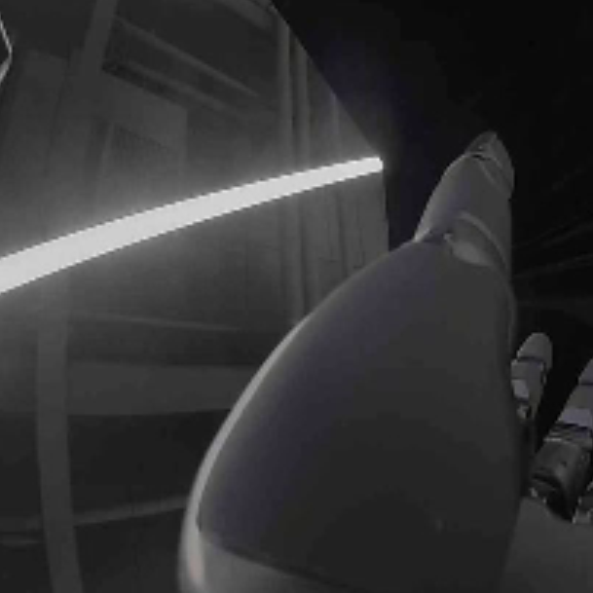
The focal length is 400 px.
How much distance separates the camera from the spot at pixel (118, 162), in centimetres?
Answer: 247.9 centimetres
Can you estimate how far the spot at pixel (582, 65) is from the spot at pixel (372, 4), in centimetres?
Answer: 83.1 centimetres
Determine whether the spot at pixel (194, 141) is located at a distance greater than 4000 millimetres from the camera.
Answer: no
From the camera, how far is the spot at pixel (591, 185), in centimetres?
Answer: 105.2 centimetres
